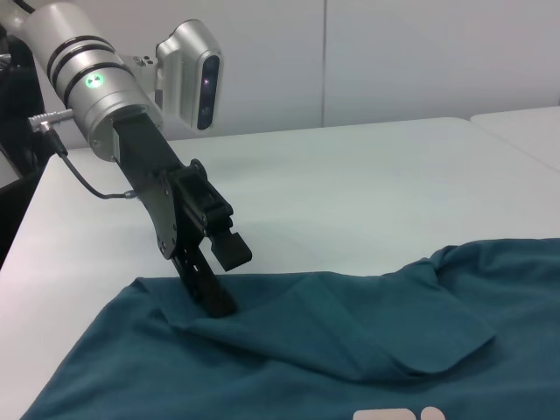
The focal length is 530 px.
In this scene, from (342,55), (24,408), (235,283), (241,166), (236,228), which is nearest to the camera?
(24,408)

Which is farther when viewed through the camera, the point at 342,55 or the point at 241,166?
the point at 342,55

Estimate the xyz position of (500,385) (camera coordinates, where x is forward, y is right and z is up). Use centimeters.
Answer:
(31.4, 12.6, -10.2)

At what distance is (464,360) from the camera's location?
33.1 centimetres

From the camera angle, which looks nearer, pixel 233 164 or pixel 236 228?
pixel 236 228

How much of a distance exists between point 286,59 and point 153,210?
0.48 metres

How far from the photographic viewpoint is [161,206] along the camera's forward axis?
0.35 metres

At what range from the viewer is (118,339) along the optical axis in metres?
0.34

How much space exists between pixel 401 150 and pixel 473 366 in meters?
0.40

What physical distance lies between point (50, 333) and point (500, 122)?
0.66 m

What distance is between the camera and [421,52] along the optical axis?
0.81 meters

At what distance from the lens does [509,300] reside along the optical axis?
38.3 cm

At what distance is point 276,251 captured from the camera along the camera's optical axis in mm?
468

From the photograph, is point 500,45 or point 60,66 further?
point 500,45

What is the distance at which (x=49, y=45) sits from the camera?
0.39 meters

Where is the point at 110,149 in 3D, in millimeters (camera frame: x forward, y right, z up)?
(389, -127, 46)

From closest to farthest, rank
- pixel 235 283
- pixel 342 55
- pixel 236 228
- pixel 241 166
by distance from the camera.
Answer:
1. pixel 235 283
2. pixel 236 228
3. pixel 241 166
4. pixel 342 55

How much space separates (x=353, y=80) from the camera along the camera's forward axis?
2.678ft

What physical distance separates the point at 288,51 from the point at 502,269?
49.0cm

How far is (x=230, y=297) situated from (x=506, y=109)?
2.259 ft

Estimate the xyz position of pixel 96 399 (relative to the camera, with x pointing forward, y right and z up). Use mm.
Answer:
(303, -106, -106)

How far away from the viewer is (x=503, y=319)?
366 millimetres

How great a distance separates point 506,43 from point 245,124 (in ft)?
1.38
